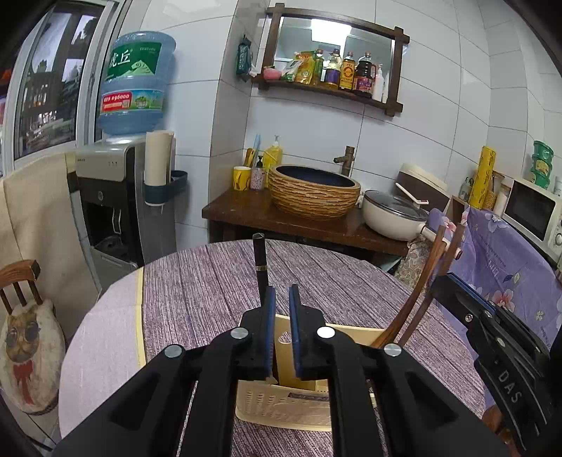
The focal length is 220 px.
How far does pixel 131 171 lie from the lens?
515 mm

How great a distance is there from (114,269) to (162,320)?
57.8 cm

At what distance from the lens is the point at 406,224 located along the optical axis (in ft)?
2.207

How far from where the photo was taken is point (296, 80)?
2.691 feet

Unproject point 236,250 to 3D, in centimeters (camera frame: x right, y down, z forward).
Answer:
(-11.5, 3.7, 53.5)

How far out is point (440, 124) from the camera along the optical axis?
0.851 meters

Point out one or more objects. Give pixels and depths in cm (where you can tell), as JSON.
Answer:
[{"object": "purple-clothed table", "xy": [210, 281], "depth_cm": 42.0}, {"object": "wooden counter", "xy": [281, 218], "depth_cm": 77.5}, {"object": "black chopstick", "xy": [260, 263]}, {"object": "cream perforated utensil holder", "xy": [287, 404], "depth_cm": 13.8}, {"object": "cat cushion", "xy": [24, 338]}, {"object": "water dispenser", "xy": [116, 182]}]

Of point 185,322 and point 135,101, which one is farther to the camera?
point 135,101

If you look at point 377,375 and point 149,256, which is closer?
point 377,375

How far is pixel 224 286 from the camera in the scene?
415 millimetres

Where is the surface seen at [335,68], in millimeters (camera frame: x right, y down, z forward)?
(256, -794, 772)

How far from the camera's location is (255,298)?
401mm

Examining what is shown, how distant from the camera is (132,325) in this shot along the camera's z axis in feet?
0.901

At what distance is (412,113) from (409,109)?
0.029 meters

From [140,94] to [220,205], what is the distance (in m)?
0.520

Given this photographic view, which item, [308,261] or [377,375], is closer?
[377,375]

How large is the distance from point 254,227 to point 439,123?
1.166 m

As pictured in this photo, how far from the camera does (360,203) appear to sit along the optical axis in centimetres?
101.0
